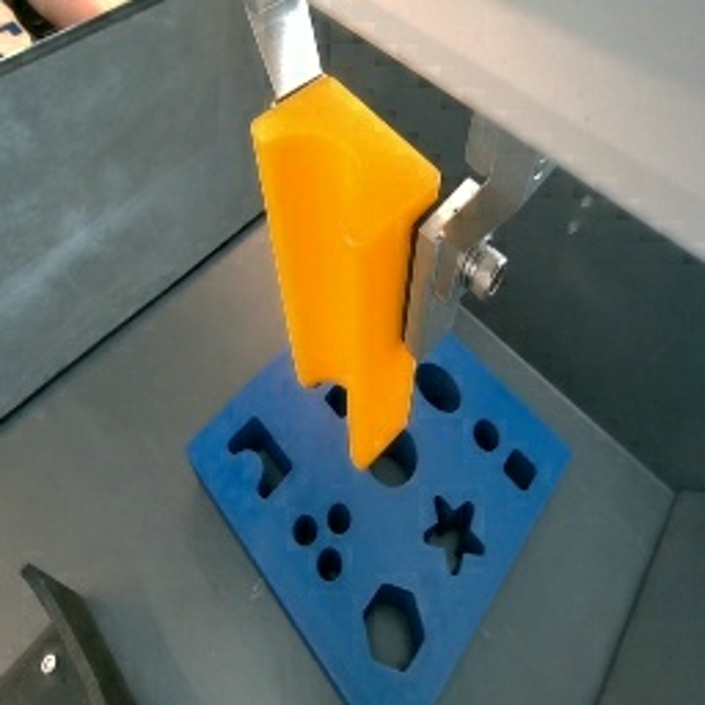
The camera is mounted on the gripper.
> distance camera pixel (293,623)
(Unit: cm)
31.9
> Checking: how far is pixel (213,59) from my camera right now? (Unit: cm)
50.8
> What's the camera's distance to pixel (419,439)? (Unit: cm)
35.8
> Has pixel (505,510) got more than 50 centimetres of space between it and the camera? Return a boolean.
False
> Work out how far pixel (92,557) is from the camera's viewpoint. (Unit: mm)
358
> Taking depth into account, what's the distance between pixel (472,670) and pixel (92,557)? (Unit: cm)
31.7
